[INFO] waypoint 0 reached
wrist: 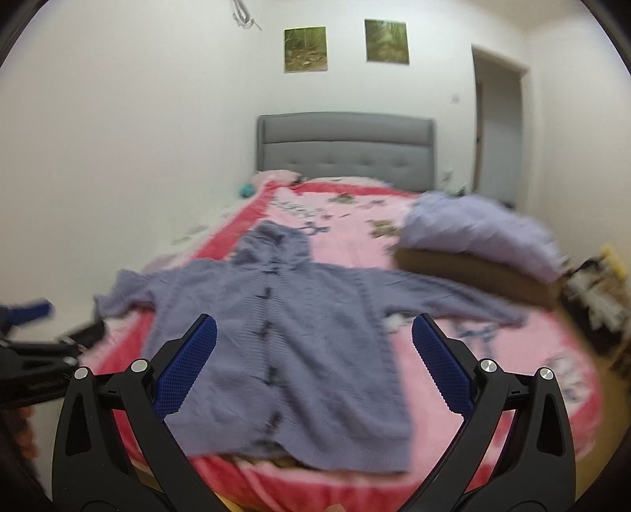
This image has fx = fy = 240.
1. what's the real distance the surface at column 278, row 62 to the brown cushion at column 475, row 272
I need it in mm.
around 2277 mm
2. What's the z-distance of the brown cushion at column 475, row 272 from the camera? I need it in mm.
around 548 mm
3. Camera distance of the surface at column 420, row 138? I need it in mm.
around 1766 mm
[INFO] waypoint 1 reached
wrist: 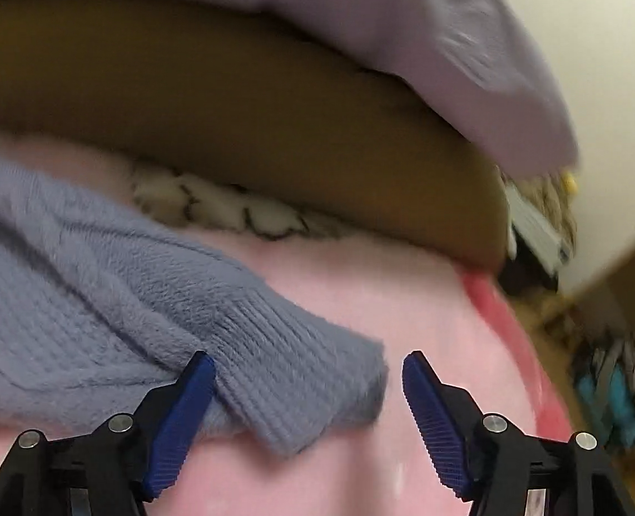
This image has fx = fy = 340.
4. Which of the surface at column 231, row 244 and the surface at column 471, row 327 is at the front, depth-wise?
the surface at column 231, row 244
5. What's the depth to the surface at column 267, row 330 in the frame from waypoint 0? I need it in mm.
around 450 mm
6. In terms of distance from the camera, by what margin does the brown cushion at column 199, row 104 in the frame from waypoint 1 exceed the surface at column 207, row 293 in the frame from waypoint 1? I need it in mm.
around 30 mm
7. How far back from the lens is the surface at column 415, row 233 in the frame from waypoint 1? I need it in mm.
around 222 mm
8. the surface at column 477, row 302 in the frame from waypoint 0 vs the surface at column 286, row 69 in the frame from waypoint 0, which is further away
the surface at column 286, row 69 in the frame from waypoint 0
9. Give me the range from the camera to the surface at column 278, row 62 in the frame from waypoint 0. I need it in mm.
around 1733 mm
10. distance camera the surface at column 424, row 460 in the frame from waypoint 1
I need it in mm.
around 129 mm
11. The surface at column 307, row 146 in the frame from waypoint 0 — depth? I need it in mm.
around 1926 mm
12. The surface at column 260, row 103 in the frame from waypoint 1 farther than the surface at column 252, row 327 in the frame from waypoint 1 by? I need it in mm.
around 36 mm
